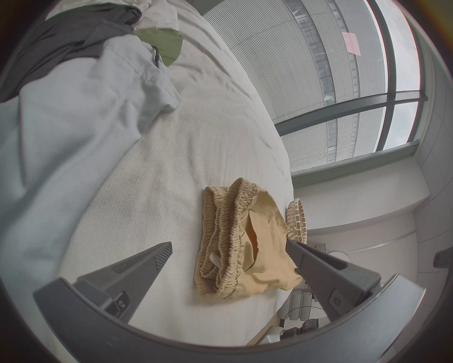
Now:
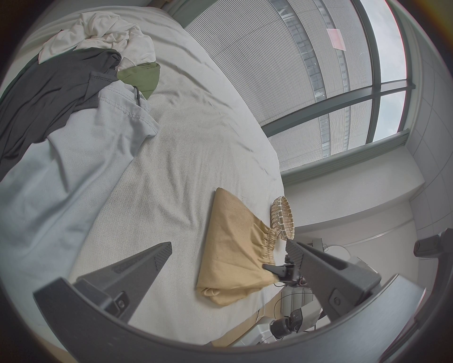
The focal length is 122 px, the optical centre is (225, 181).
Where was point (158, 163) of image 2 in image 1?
[177, 147]
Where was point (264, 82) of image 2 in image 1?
[281, 78]
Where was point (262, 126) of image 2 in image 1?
[275, 124]
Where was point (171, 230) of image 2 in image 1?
[192, 244]
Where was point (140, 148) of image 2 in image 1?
[153, 124]
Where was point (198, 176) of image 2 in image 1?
[224, 171]
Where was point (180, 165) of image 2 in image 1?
[204, 154]
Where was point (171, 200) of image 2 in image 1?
[192, 203]
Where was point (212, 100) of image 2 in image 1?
[234, 87]
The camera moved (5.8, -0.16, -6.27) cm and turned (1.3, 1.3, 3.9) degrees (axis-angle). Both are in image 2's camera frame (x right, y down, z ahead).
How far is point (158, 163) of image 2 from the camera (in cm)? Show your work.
Same point in image 1: (177, 147)
Lens distortion: too large to triangulate
Depth ≈ 21.7 cm
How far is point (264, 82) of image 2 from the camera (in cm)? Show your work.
Same point in image 1: (281, 78)
Lens distortion: too large to triangulate
Depth ≈ 94.4 cm
